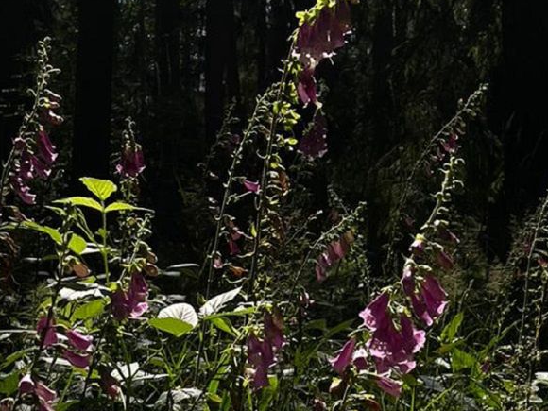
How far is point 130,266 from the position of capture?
79.3 inches

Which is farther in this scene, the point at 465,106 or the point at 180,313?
the point at 465,106

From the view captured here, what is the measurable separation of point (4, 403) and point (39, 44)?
3.50ft

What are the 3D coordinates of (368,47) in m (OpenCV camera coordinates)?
(1.42, -2.35, 15.99)

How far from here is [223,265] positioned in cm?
256

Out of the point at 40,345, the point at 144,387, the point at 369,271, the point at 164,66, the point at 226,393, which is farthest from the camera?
the point at 164,66

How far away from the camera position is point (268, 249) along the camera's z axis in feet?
9.55

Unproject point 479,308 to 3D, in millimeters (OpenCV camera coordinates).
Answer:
(1136, 568, 5795)

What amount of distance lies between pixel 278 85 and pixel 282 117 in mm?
84

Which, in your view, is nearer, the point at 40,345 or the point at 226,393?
the point at 40,345

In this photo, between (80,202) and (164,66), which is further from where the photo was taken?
(164,66)

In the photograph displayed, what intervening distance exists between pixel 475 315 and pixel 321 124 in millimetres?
2377

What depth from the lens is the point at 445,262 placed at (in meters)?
2.07

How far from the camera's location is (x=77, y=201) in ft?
7.01

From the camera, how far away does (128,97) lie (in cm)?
2169

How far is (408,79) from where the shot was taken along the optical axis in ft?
27.1

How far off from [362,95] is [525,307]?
23.8 ft

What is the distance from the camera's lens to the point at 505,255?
626 centimetres

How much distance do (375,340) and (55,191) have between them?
253 centimetres

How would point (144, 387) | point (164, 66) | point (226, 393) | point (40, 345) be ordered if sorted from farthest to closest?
1. point (164, 66)
2. point (144, 387)
3. point (226, 393)
4. point (40, 345)

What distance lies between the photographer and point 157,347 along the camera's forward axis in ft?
11.0

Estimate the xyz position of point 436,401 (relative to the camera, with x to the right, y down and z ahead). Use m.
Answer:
(0.51, 0.61, 3.25)

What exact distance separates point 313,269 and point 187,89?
81.1 ft
